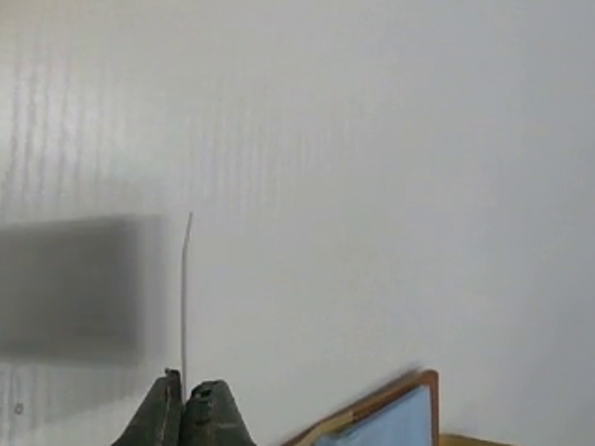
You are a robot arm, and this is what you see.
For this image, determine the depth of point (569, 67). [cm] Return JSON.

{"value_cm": 42.3}

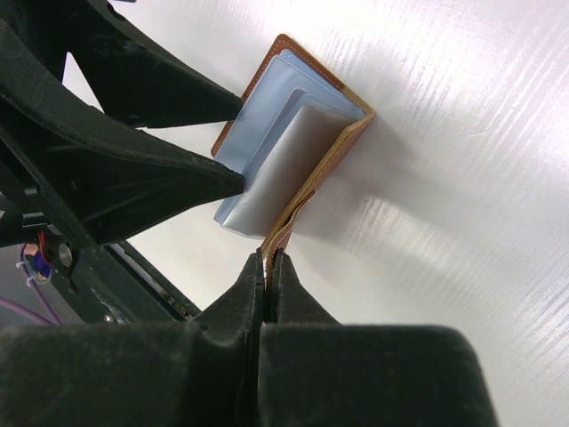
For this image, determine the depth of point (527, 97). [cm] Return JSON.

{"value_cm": 16.7}

